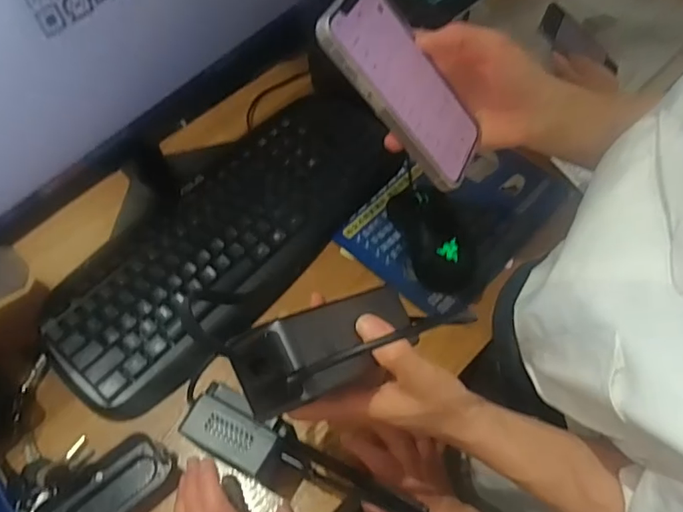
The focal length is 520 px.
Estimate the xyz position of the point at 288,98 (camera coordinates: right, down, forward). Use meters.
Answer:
(-0.067, -0.194, 0.657)

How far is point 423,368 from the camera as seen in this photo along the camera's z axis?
32.0 centimetres

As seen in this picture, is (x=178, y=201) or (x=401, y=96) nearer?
(x=401, y=96)

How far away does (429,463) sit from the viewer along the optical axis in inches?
18.15

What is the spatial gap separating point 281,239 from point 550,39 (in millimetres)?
558

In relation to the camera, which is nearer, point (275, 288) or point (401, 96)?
point (401, 96)

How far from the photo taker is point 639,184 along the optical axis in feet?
1.146

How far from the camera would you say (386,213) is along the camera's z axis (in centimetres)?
57.1

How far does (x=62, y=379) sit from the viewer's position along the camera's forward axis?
47.0 centimetres

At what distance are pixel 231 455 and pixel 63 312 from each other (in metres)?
0.230

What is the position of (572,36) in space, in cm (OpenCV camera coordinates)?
(38.4, -36.1, 89.1)

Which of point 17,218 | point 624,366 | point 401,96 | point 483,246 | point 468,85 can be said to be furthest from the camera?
point 483,246

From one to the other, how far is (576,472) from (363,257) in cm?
27.9

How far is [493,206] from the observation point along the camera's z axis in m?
0.569

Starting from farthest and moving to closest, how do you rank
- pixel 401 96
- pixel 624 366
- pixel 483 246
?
pixel 483 246 → pixel 401 96 → pixel 624 366

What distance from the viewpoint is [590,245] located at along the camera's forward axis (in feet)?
1.166

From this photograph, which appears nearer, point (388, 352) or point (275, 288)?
point (388, 352)

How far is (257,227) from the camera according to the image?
53.8cm

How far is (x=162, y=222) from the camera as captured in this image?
53.6cm

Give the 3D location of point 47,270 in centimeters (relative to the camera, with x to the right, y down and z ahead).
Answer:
(-31.8, 1.6, 55.5)

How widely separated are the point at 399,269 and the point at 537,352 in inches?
7.02

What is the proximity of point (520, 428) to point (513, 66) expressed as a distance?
0.262 meters

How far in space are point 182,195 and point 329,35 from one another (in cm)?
28.0
